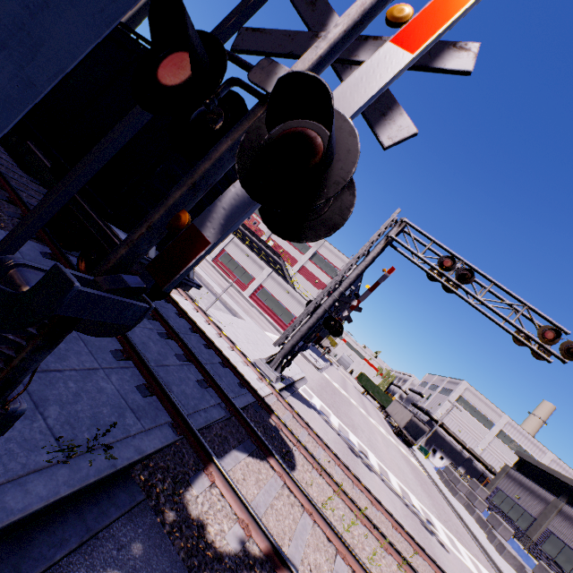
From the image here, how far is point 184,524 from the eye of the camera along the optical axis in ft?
11.9

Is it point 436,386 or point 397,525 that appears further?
point 436,386

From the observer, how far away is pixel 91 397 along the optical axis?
391 centimetres

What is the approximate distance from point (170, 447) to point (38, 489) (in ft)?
6.56

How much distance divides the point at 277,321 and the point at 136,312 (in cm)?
3555

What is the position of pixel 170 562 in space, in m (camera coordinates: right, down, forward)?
(-1.30, 3.11, 3.22)

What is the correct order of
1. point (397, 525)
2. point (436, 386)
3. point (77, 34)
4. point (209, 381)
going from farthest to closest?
point (436, 386), point (397, 525), point (209, 381), point (77, 34)

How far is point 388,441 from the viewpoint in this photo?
2783cm

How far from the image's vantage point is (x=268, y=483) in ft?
18.4

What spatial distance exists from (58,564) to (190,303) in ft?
32.7

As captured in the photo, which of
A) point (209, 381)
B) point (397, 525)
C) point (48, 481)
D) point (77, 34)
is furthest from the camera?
point (397, 525)

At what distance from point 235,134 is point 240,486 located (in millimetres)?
5343

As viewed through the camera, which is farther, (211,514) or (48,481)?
(211,514)

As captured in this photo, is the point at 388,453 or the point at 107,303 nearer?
the point at 107,303

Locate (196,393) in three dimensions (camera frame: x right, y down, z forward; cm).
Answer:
(-196, 233, 623)

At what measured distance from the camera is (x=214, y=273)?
32812 mm

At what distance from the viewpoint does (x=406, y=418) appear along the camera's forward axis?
40812mm

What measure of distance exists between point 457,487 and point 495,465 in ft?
91.4

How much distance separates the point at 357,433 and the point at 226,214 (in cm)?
2031

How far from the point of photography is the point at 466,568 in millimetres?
12391

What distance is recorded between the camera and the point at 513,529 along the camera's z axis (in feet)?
84.9

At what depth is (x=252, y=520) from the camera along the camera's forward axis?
4.20 m

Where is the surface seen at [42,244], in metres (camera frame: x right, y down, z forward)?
(-5.51, -0.94, 6.47)
